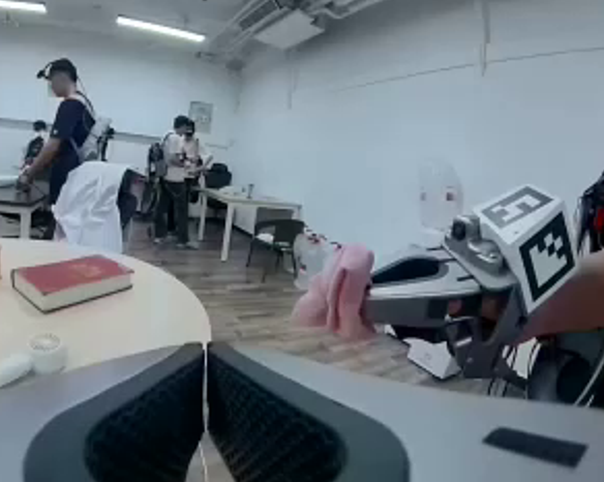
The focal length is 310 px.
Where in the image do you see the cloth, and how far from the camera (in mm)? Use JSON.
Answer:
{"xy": [336, 284], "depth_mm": 255}

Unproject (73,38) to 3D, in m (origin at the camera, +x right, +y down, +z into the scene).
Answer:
(-3.467, -3.247, 3.406)

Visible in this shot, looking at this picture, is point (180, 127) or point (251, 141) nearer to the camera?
point (180, 127)

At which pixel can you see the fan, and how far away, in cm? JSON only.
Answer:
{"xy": [25, 367], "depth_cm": 34.5}

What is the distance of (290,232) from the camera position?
3289mm

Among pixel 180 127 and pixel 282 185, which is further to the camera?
pixel 282 185

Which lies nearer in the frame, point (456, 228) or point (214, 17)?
point (456, 228)

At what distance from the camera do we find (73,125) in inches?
60.51

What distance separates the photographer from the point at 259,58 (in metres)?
4.801

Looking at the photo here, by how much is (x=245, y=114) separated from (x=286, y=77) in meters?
1.267

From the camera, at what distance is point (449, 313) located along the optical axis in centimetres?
26.4

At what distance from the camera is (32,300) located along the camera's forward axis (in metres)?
0.531

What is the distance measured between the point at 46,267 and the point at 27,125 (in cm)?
499.0

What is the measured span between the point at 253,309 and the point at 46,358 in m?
2.258

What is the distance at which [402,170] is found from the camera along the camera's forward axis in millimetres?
2828

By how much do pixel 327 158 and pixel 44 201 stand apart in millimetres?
2903

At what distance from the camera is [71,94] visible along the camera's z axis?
1.565m

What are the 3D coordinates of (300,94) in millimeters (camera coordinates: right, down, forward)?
(62, -1939, 3970)

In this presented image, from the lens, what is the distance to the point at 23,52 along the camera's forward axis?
3.003 meters
